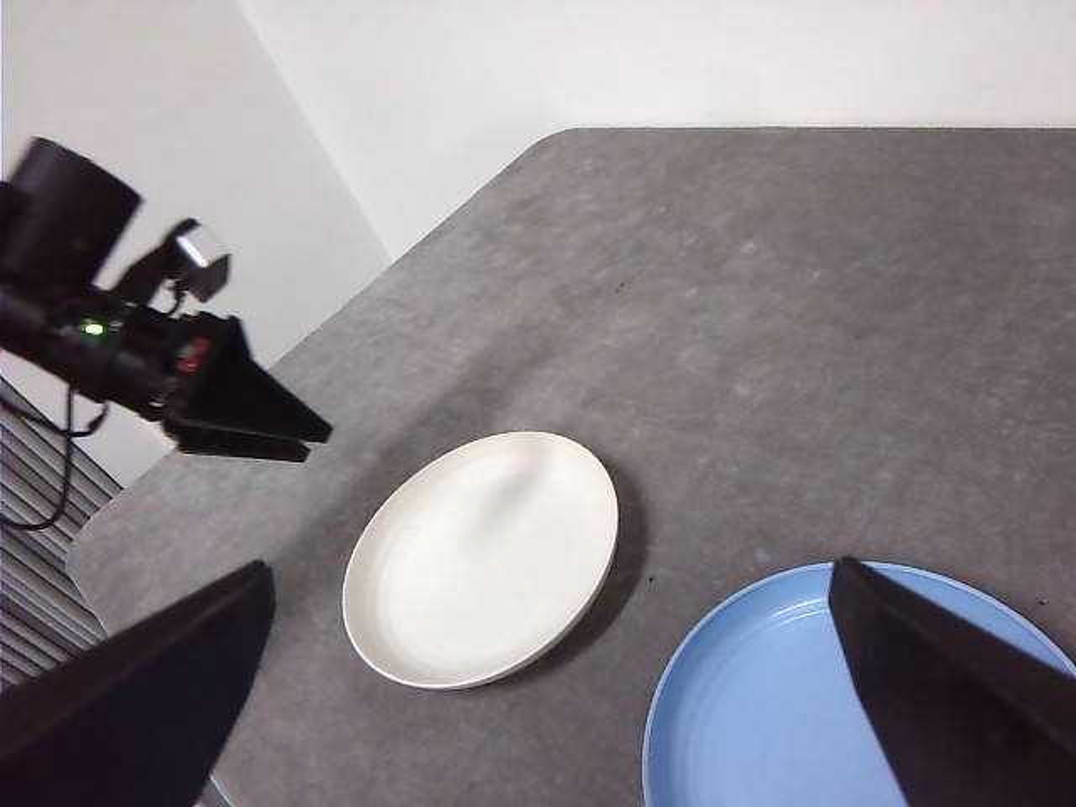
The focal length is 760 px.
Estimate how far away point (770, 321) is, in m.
0.600
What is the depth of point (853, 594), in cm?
11.3
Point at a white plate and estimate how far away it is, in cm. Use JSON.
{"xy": [483, 559], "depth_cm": 52.7}
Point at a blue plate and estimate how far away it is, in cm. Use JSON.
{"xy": [757, 723], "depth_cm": 37.8}
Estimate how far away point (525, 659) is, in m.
0.433
